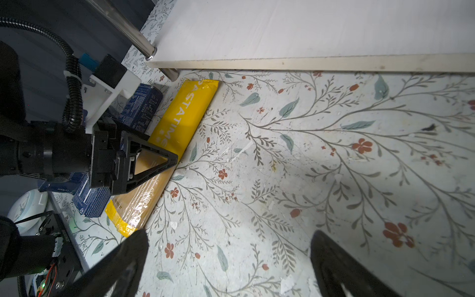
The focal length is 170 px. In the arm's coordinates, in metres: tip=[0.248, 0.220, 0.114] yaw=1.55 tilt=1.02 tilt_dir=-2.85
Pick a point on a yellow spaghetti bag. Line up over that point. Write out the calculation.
Yellow spaghetti bag: pixel (129, 208)
Where the gripper would land: (274, 240)
Offset right in the picture ≈ -0.221 m
Offset up in the picture ≈ 0.039 m
Picture right, in the arm's axes = (cos(yaw), sin(yaw)) = (cos(1.55), sin(1.55)) = (0.021, 1.000)
Picture up, in the arm's axes = (-sin(yaw), cos(yaw)) = (-1.000, 0.021)
Move = offset right · picture right + offset up · picture up = -0.221 · (0.021, 1.000) + 0.039 · (-1.000, 0.021) = (-0.044, -0.220) m
Target = tip + move = (0.248, 0.220) + (-0.044, -0.220) = (0.204, 0.000) m
Length of the move = √((-0.044)² + (-0.220)²) = 0.224 m
Lined up before moving (within 0.02 m)? 0.224 ≥ 0.02, so no
